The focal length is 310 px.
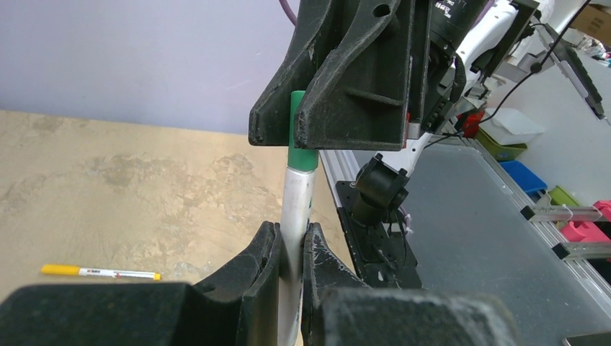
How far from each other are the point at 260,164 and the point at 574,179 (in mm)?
2529

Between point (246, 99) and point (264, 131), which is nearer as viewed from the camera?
point (264, 131)

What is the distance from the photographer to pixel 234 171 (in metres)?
0.632

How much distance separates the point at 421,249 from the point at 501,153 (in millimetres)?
2340

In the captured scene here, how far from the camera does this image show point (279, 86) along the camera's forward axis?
0.129 metres

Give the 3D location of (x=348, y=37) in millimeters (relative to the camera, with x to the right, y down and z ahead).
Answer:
(17, -61, 138)

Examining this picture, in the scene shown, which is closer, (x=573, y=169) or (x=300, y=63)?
(x=300, y=63)

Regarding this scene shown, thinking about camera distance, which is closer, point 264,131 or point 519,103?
point 264,131

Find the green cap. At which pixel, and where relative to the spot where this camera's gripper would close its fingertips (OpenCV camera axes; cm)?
(303, 159), offset (0.5, -3.0, -2.8)

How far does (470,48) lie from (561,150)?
8.575 ft

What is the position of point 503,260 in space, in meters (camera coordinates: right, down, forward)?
(0.410, 0.179, 0.651)

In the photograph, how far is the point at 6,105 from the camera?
612 millimetres

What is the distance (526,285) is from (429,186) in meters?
0.285

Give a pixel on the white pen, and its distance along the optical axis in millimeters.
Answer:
[297, 209], 127 millimeters

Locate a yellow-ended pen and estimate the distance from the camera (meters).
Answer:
(101, 272), 0.412 meters

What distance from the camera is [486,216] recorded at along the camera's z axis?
749 mm

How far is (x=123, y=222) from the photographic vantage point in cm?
48.4

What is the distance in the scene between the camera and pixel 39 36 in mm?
548

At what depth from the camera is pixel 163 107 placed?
0.681 m

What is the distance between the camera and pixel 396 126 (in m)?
0.158
